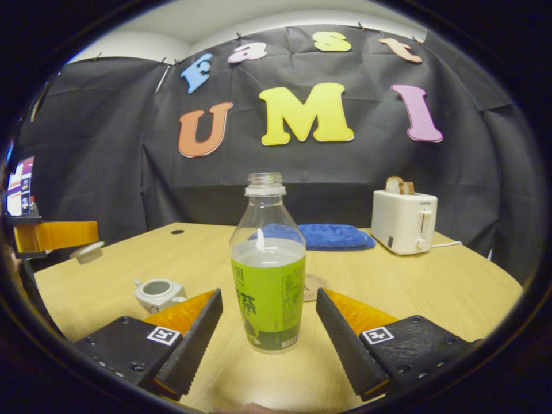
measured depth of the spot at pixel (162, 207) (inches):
36.9
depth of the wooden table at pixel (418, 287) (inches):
8.9
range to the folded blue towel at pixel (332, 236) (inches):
20.0
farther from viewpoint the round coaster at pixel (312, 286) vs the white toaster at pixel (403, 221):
white toaster
